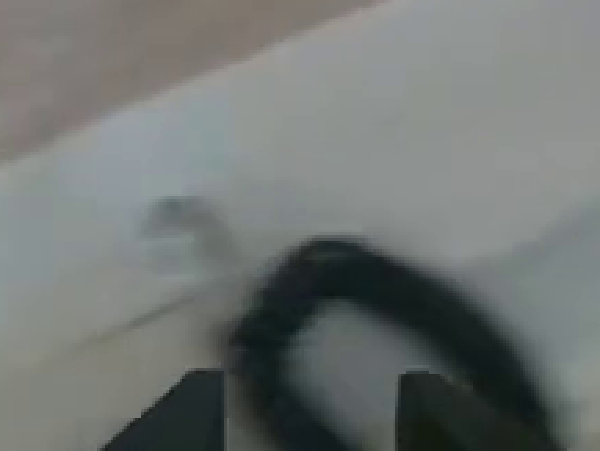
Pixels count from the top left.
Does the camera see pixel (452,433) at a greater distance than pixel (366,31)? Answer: No
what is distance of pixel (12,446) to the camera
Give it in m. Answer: 0.14
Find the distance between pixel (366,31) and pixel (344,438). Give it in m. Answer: 0.07
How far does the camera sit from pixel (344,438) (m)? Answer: 0.15
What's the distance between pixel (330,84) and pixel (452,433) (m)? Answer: 0.08
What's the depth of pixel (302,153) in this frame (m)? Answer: 0.15
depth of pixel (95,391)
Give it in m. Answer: 0.14
